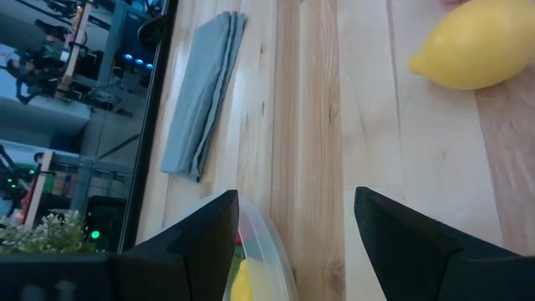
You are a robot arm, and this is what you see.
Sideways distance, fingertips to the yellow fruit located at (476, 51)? right 9.0 centimetres
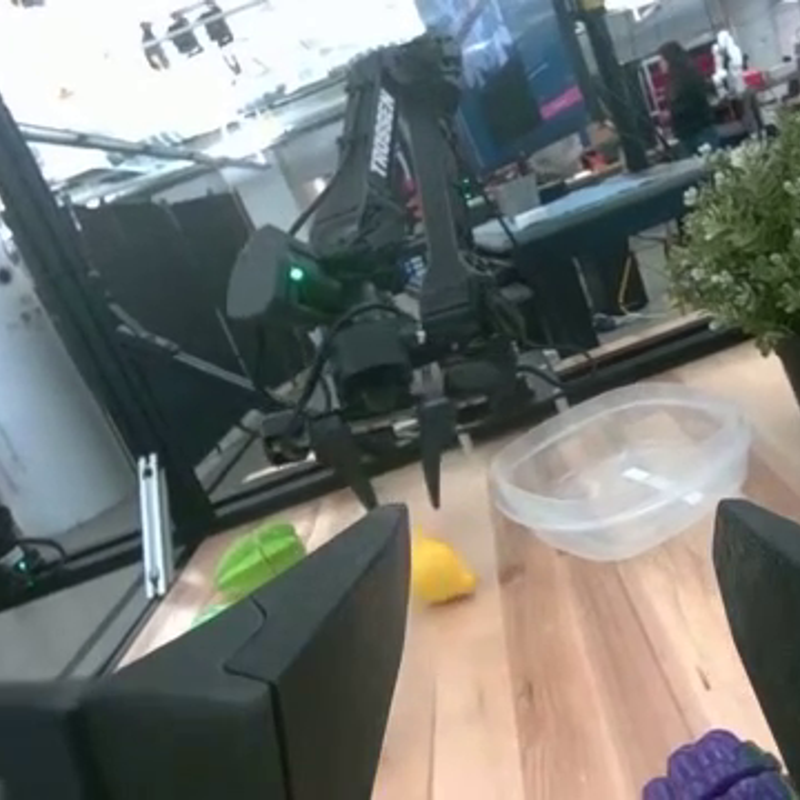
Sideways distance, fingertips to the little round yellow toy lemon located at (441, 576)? left 4.8 centimetres
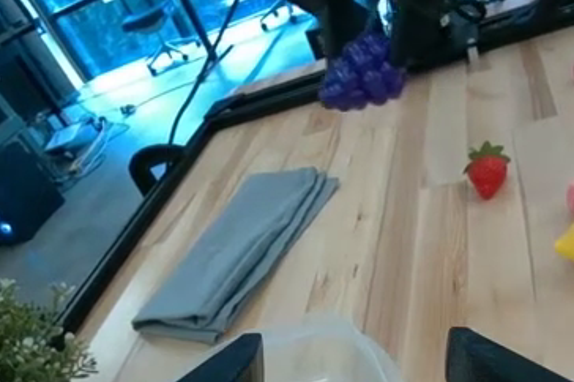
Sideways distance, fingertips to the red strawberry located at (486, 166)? right 14.4 centimetres
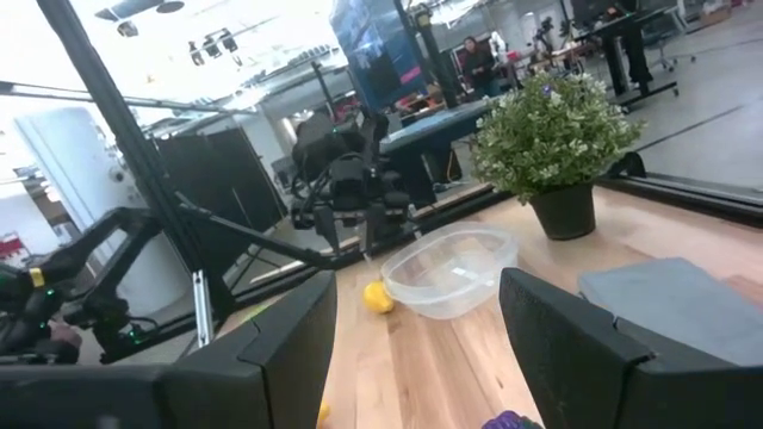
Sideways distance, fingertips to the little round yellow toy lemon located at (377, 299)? left 2.0 centimetres
